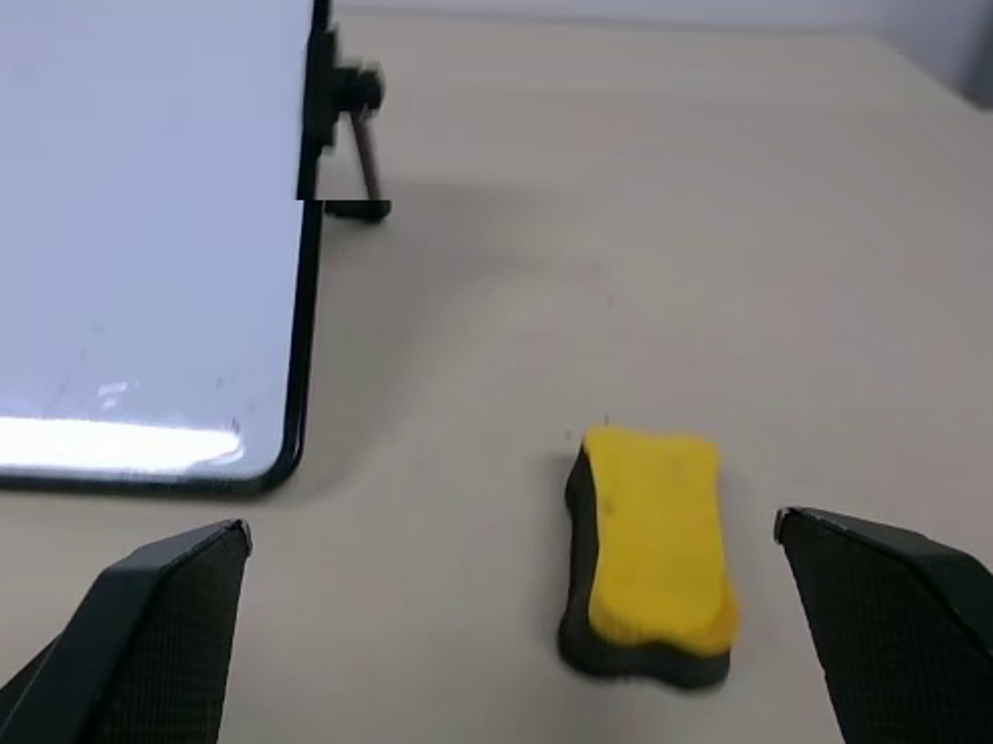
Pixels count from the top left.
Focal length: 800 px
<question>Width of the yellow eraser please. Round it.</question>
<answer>Roughly 3 cm.</answer>
